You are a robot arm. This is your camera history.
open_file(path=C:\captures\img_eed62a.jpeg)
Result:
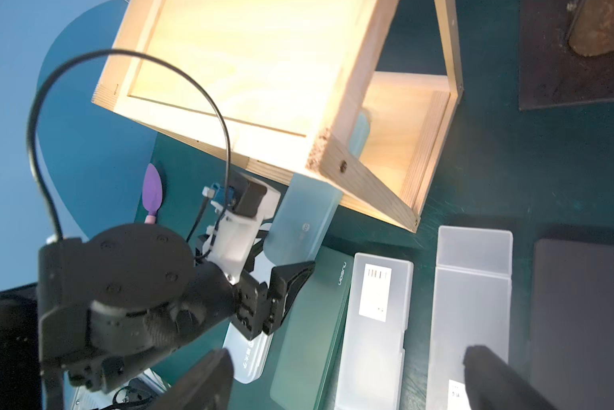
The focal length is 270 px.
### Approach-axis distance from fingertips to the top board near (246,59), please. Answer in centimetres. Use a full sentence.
Along where the gripper points, the separation between its tips and the top board near (246,59) is 16.5 centimeters.

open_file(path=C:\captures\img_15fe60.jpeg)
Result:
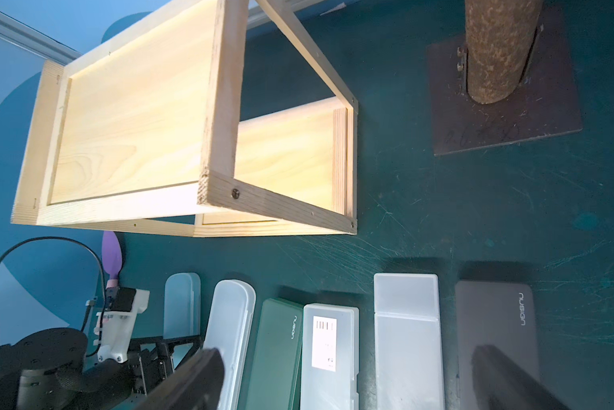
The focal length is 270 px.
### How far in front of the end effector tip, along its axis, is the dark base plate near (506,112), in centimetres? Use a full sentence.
The approach-axis offset between the TCP and the dark base plate near (506,112) is 25.8 centimeters.

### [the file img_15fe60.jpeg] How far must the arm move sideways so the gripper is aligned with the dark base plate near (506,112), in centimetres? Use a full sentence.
The off-center distance of the dark base plate near (506,112) from the gripper centerline is 18.3 centimeters to the right.

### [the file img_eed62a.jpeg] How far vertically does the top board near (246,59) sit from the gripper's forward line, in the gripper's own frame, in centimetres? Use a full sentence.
To bring the jaws onto the top board near (246,59) vertically in the wrist view, the gripper should travel 9.7 centimeters up.

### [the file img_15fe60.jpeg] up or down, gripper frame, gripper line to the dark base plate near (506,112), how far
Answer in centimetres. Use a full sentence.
Seen from the wrist camera, the dark base plate near (506,112) sits off the gripper axis vertically, at 5.2 centimeters up.

